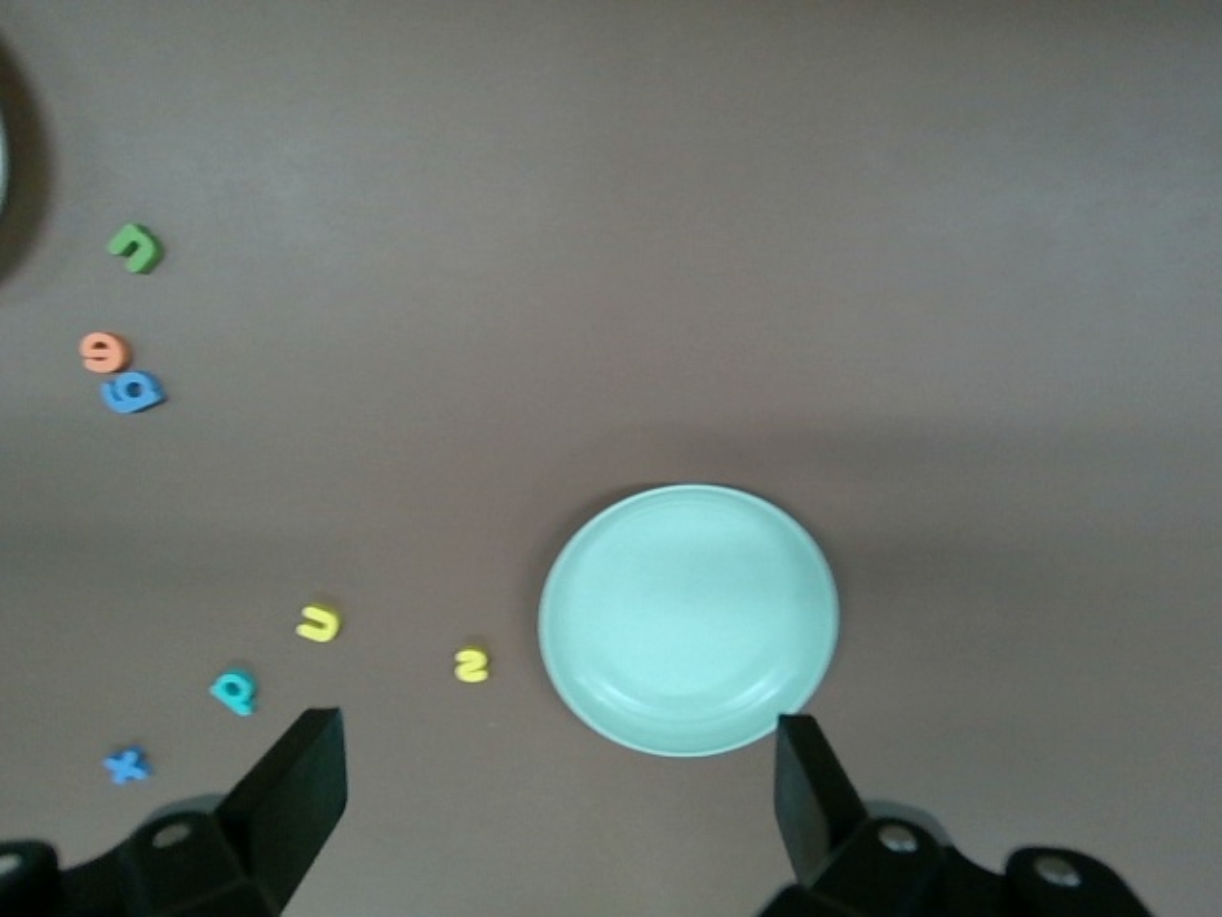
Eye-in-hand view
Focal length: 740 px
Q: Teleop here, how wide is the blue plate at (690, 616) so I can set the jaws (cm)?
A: roughly 19.9 centimeters
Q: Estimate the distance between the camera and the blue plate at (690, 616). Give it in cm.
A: Around 51.4 centimeters.
